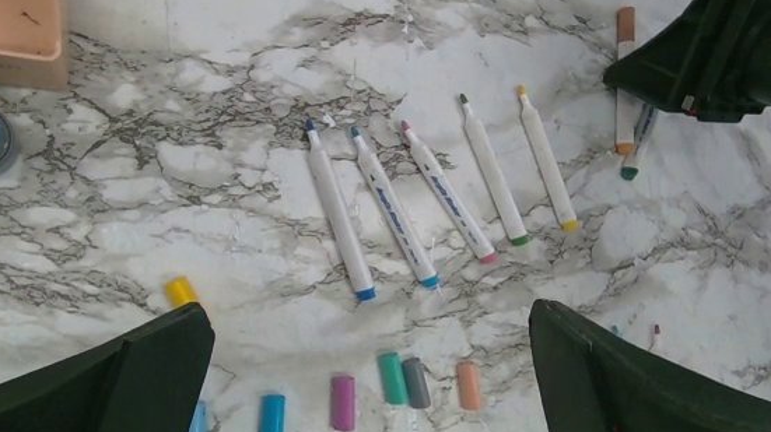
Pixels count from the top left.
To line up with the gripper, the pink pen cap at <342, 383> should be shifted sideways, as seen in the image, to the right.
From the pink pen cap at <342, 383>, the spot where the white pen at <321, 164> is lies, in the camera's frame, 1.2 cm left, 12.9 cm up and 0.3 cm back.
